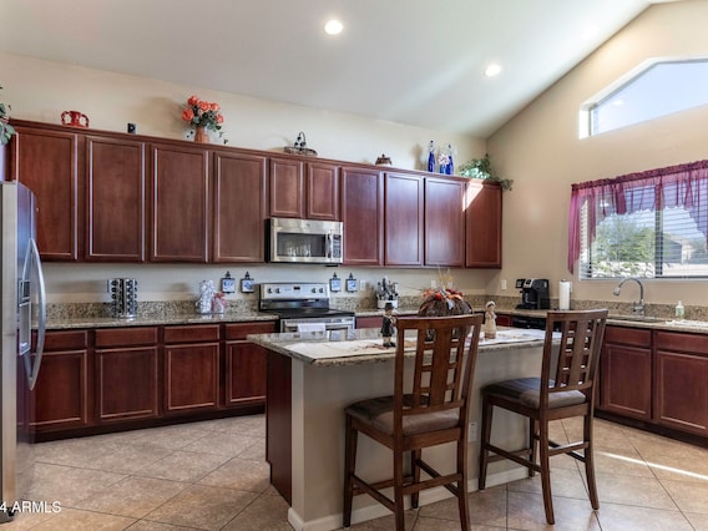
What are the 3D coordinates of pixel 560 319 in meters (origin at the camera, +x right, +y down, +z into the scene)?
(1.04, 0.27, 2.36)

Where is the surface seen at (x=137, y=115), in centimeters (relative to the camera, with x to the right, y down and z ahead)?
(-199, -139, 445)

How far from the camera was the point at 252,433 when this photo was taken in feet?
12.6

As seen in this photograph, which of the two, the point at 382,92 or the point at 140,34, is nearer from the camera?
the point at 140,34

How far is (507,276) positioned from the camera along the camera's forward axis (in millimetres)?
5919

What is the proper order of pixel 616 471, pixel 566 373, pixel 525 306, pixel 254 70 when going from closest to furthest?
pixel 566 373, pixel 616 471, pixel 254 70, pixel 525 306

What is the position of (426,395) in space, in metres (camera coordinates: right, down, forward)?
(0.36, 0.63, 2.29)

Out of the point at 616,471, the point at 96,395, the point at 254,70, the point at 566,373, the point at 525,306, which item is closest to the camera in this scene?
the point at 566,373

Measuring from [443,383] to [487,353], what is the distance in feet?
2.64

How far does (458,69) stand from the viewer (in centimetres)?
477

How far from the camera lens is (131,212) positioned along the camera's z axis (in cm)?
414

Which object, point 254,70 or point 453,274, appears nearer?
point 254,70

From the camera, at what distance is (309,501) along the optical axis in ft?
7.68

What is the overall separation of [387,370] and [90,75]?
3787 millimetres

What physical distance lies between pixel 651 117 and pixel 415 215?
8.17 feet

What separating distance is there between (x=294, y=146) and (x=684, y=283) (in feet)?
13.0

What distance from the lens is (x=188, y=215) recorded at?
434cm

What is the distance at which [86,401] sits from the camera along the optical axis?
3730 mm

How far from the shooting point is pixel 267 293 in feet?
16.0

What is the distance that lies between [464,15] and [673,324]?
3.12 meters

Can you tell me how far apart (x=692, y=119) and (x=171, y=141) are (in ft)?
15.1

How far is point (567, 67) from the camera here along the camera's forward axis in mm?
5053
